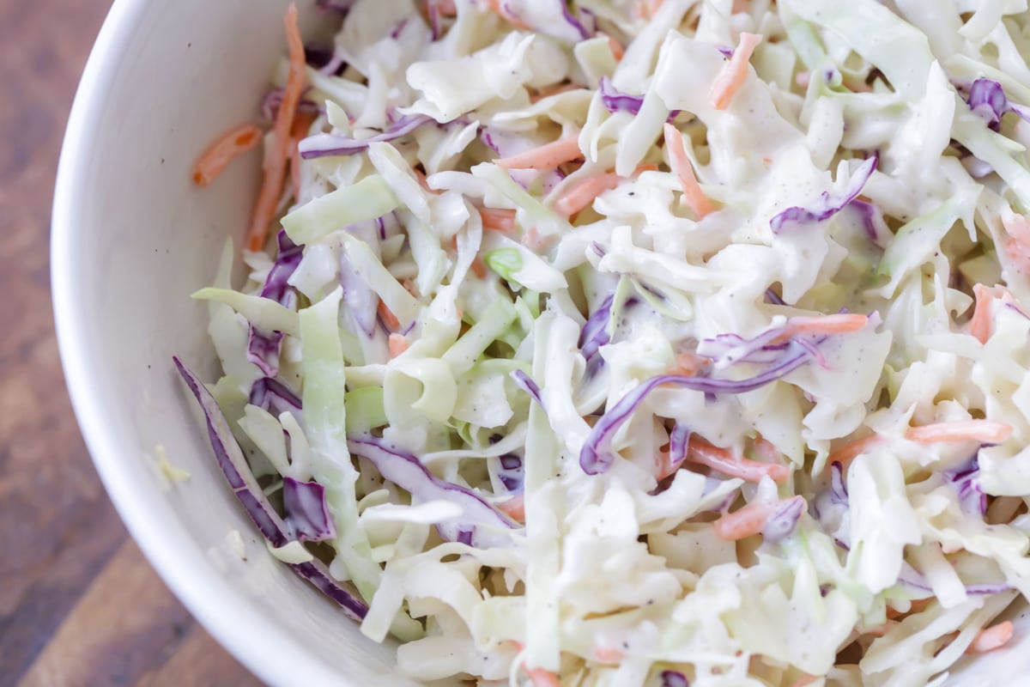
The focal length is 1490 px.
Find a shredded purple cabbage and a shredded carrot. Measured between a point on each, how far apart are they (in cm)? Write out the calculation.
Shredded purple cabbage: at (258, 497), depth ≈ 24.1 cm
Shredded carrot: at (961, 432), depth ≈ 23.1 cm
Gap across the image ≈ 11.2 cm
Depth gap = 24.1 − 23.1 = 1.0 cm
Straight-line distance = √(gap across the image² + depth gap²) = √(11.2² + 1.0²) = 11.2 cm
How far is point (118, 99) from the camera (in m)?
0.239
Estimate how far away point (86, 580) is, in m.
0.308
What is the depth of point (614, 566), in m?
0.221
